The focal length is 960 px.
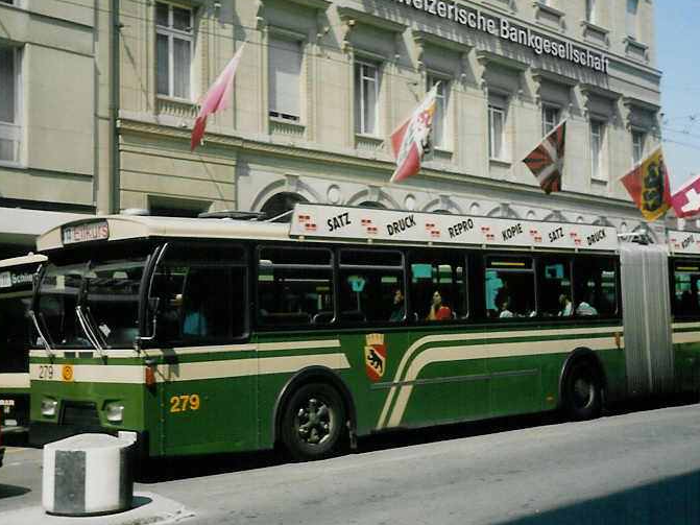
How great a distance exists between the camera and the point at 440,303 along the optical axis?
12.7 m

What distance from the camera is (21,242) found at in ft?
46.3

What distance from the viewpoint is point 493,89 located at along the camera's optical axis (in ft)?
59.4

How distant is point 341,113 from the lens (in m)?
15.8

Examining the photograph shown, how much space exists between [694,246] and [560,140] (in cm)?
383

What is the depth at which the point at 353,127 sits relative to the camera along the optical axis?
1600 cm

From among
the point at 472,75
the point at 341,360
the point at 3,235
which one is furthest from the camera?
the point at 472,75

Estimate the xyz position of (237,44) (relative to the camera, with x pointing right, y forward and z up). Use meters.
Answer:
(-1.79, 15.17, 3.46)

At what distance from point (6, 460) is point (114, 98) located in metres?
5.78

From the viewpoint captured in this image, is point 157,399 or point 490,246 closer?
point 157,399

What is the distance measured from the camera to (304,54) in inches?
607

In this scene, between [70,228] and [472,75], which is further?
[472,75]

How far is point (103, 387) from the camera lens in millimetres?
9751

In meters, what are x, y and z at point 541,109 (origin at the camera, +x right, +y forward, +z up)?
(3.77, 18.72, 3.01)

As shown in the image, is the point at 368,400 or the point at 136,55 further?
the point at 136,55

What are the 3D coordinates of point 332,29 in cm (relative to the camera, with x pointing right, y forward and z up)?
(-29, 1566, 382)

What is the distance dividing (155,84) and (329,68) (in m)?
2.84

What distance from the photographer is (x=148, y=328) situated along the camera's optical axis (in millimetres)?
9569

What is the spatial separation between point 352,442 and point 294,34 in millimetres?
7075

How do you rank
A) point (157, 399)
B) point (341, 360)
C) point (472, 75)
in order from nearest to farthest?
point (157, 399)
point (341, 360)
point (472, 75)

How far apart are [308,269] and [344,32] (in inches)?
237

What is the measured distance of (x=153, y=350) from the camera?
9.59m

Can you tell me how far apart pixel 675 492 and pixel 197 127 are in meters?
9.02
